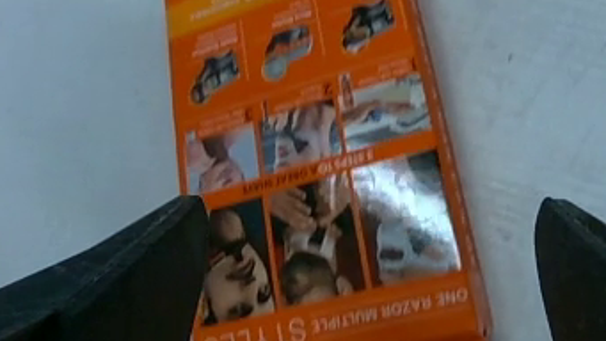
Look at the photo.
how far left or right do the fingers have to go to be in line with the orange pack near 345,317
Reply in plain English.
I need to move sideways to line up with the orange pack near 345,317, and the move is 0.5 centimeters to the left.
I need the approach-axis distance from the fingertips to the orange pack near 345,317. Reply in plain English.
The approach-axis offset between the TCP and the orange pack near 345,317 is 1.3 centimeters.
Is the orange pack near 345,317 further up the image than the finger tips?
No.
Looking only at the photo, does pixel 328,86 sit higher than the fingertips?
Yes.
